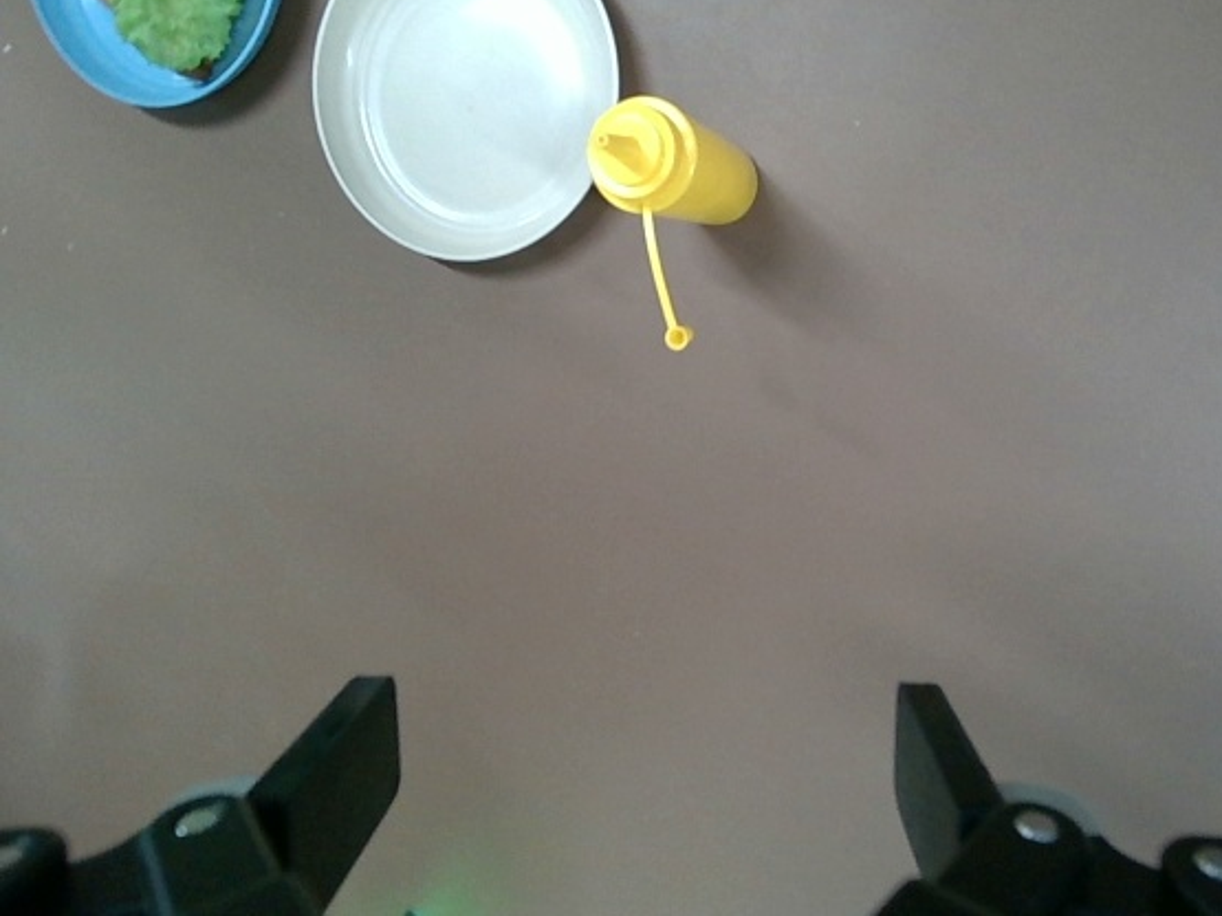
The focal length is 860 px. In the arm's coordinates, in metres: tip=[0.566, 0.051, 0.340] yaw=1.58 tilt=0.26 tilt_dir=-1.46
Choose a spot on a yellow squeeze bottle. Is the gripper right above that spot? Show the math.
Yellow squeeze bottle: at (657, 166)
Going straight down, the gripper lands at: (835, 413)
Gap right in the picture ≈ -0.058 m
Gap up in the picture ≈ 0.124 m
Picture right, in the arm's axes = (cos(yaw), sin(yaw)) = (cos(1.58), sin(1.58)) = (-0.009, 1.000)
Picture up, in the arm's axes = (-sin(yaw), cos(yaw)) = (-1.000, -0.009)
Move = gap right × picture right + gap up × picture up = -0.058 × (-0.009, 1.000) + 0.124 × (-1.000, -0.009) = (-0.123, -0.059) m
New position = tip + move = (0.566, 0.051) + (-0.123, -0.059) = (0.443, -0.008) m
Distance to move = √((-0.123)² + (-0.059)²) = 0.136 m
Lined up (within 0.02 m)? 0.136 ≥ 0.02, so no
